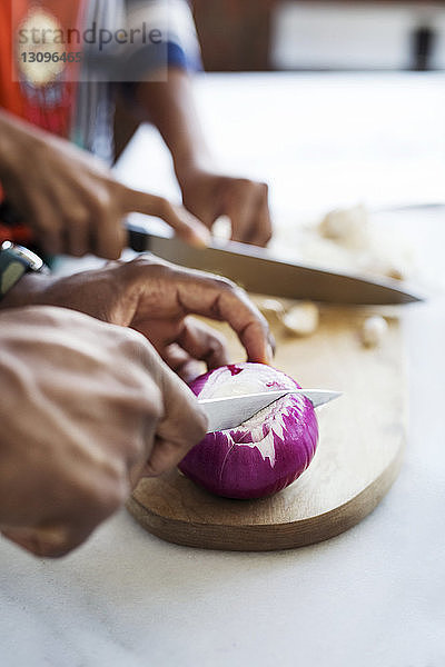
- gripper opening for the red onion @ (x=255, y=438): 75 mm
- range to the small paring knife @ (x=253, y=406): 644 mm
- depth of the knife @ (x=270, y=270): 841 mm
